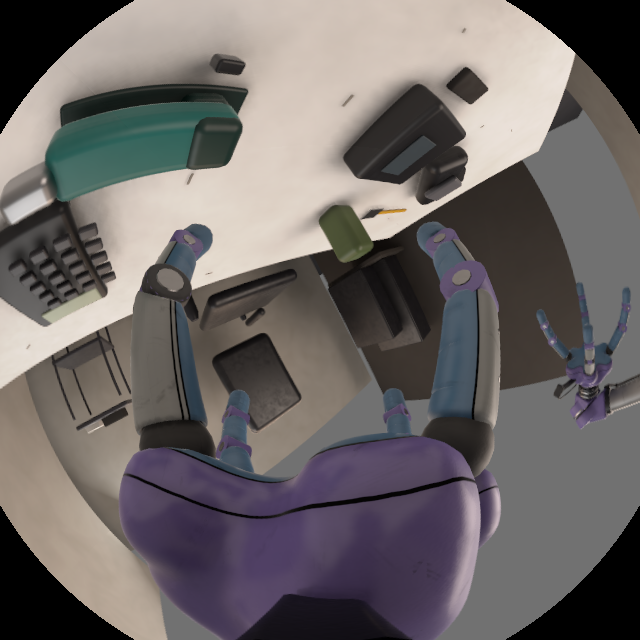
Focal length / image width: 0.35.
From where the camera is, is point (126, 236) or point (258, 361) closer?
point (126, 236)

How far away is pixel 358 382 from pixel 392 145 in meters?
3.381

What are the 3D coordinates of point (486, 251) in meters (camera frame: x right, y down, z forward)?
(1.362, -0.560, 1.408)

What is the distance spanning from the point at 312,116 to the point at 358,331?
194.8 centimetres

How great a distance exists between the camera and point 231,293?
1.111 metres

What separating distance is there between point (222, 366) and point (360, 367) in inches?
92.51

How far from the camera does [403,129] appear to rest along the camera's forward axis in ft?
0.640

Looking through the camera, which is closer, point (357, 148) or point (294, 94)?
point (294, 94)

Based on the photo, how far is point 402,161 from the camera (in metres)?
0.260

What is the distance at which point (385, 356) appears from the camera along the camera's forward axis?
2612mm

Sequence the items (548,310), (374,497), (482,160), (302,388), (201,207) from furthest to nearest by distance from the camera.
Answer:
(302,388), (548,310), (482,160), (201,207), (374,497)

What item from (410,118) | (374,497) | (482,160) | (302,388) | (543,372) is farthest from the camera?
(302,388)

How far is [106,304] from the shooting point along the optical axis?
0.946 ft

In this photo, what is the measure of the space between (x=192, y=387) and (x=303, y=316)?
9.986 feet

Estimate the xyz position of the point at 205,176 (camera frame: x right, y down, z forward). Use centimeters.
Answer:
(-13.5, -17.0, 20.1)

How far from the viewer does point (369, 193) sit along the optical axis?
47.5 cm

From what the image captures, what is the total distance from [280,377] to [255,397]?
0.288 metres

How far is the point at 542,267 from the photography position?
3.556 feet

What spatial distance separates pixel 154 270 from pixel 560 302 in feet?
7.289

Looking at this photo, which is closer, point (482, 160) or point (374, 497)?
point (374, 497)

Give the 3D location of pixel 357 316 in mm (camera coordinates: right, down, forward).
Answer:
(340, -32, 2003)

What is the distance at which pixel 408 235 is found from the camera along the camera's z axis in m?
1.861

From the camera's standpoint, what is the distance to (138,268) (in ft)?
0.911
